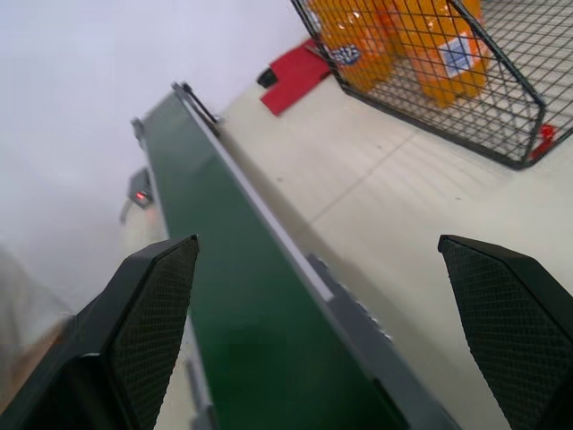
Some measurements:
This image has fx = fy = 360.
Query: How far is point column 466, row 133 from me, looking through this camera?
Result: ~0.291 m
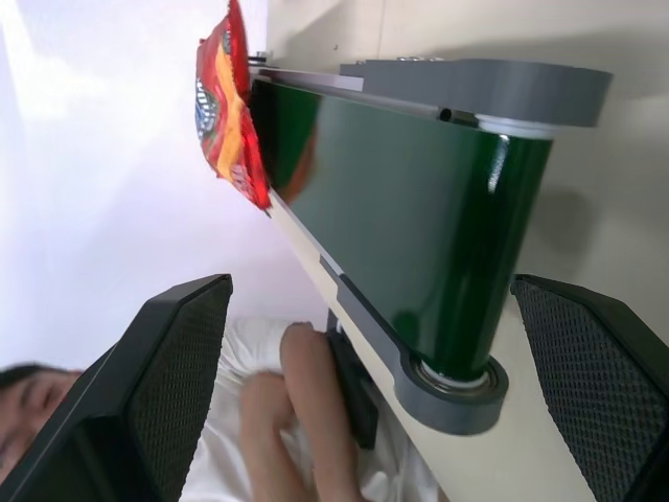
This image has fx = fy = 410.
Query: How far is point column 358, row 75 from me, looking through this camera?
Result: ~0.156 m
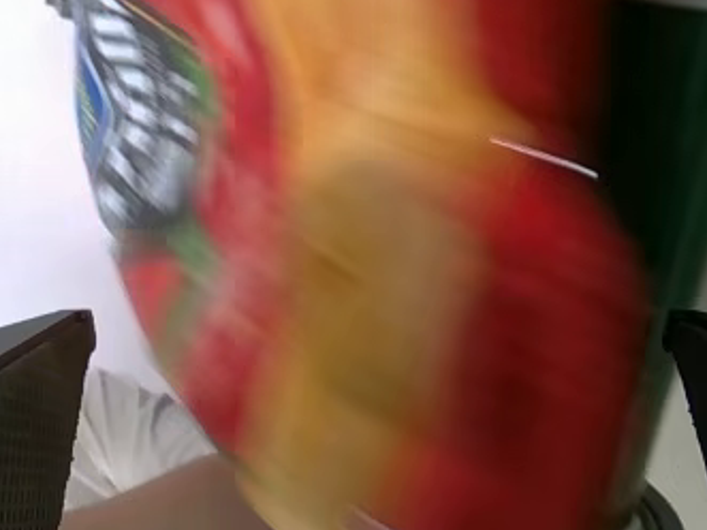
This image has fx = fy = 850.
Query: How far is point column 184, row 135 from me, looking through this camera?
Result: ~0.138 m
